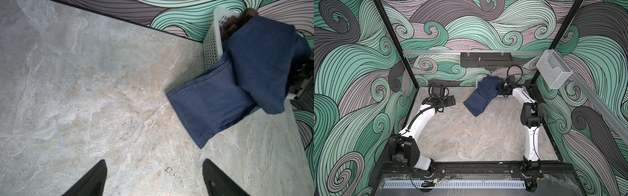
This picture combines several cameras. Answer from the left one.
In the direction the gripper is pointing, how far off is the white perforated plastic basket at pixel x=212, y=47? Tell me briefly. Close to 0.324 meters.
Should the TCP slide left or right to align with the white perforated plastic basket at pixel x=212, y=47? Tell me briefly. Right, I think.
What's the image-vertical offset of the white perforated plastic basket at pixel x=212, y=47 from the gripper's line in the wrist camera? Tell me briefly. Approximately 0.070 meters up.
